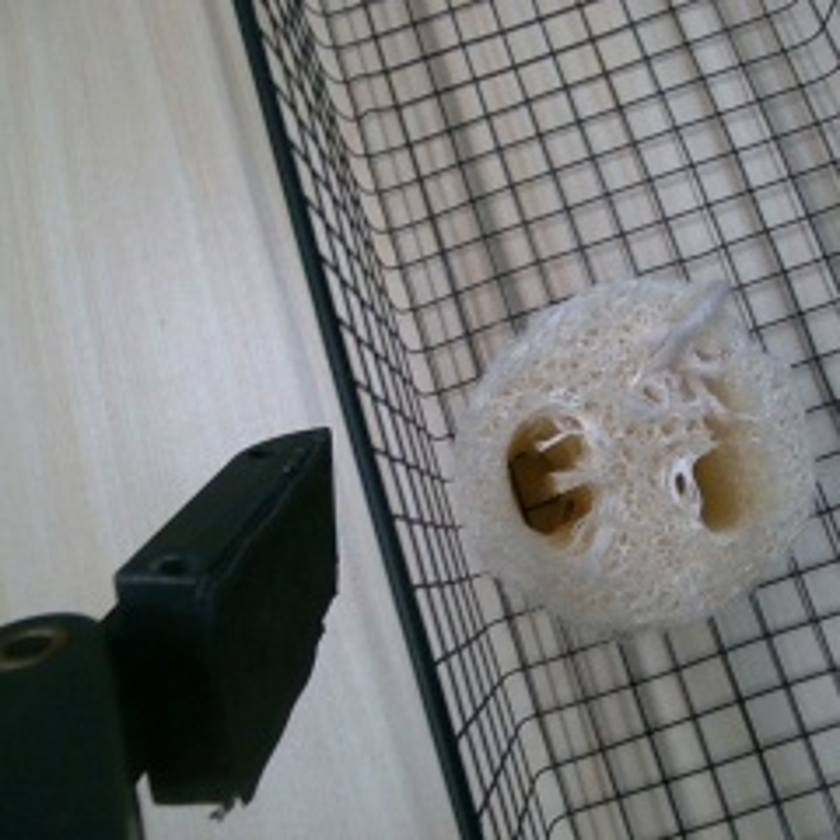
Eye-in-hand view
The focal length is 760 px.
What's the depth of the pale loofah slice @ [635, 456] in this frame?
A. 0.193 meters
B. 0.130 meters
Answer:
B
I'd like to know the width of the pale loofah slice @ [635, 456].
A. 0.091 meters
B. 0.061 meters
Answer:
B
